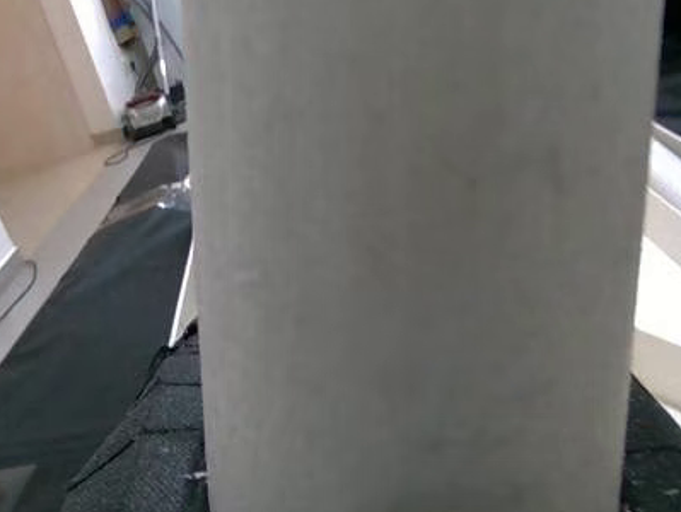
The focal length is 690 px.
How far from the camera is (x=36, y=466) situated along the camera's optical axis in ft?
1.183

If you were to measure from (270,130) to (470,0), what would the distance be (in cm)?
1.8

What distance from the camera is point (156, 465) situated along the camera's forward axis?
0.065m

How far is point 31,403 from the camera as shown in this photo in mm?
414

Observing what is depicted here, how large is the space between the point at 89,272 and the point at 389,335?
551mm

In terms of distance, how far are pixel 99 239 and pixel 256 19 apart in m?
0.598

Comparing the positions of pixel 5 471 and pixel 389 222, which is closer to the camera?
pixel 389 222

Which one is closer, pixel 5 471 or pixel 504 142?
pixel 504 142

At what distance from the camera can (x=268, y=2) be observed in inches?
2.08

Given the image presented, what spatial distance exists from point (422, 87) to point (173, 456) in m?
0.042

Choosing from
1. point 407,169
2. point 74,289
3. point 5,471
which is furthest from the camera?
point 74,289

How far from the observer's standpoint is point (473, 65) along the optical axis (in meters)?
0.052

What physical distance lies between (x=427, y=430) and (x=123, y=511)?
0.029m

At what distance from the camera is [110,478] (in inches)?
2.57

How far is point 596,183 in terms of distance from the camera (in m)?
0.057

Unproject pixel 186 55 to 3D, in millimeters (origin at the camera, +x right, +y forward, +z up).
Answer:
(-14, 60, 18)

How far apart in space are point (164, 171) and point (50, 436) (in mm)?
413

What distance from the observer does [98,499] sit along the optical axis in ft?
0.208

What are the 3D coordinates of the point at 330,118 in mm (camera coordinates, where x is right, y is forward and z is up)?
(-1, 53, 11)

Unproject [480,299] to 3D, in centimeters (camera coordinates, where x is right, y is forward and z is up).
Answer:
(1.1, 5.4, -0.3)

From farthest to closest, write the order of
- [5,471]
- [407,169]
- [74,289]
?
[74,289], [5,471], [407,169]

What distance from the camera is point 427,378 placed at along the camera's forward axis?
5.3cm

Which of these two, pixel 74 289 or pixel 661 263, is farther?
pixel 74 289
